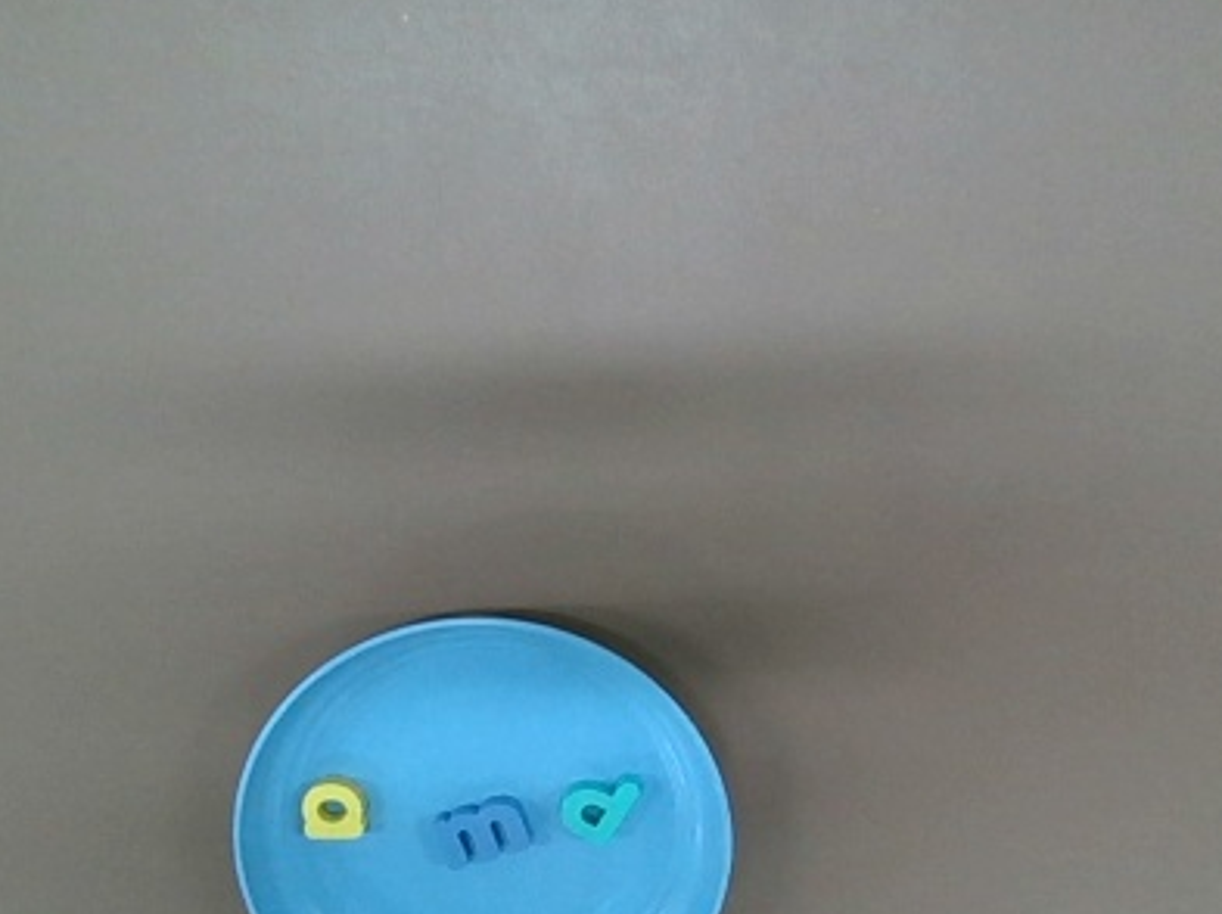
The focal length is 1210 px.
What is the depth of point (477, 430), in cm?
46.1
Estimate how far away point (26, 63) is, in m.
0.417
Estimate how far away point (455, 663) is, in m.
0.481
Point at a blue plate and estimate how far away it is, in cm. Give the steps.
Position in the image: (489, 828)
Edges: (238, 817), (728, 857)
Size in the image = √((728 − 238)² + (857 − 817)²) = 492 px
Actual size ≈ 19.6 cm
Distance = focal length × actual size / size in the image = 1210 × 19.6 / 492 = 48.2 cm
